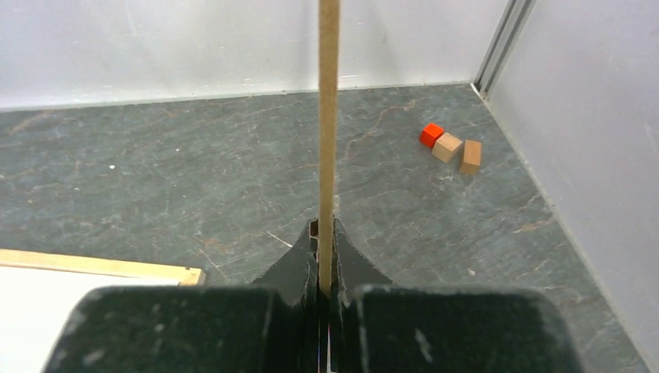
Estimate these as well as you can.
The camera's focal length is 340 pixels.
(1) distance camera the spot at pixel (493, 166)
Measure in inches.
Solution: 20.5in
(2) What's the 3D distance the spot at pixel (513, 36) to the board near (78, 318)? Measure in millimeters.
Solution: 703mm
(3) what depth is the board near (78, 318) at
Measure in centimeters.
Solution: 3.2cm
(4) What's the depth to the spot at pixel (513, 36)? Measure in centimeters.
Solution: 57.8cm
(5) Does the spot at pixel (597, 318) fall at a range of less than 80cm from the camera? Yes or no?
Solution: Yes
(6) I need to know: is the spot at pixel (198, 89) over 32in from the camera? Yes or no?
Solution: No
